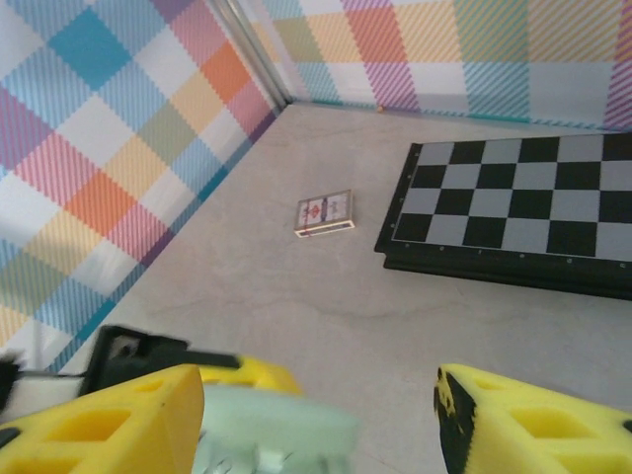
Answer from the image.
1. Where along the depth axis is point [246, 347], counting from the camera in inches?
20.3in
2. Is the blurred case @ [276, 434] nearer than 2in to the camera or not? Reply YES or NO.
NO
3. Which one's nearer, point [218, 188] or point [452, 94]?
point [452, 94]
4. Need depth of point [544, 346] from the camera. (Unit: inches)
14.4in
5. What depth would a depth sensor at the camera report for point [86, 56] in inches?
23.6in
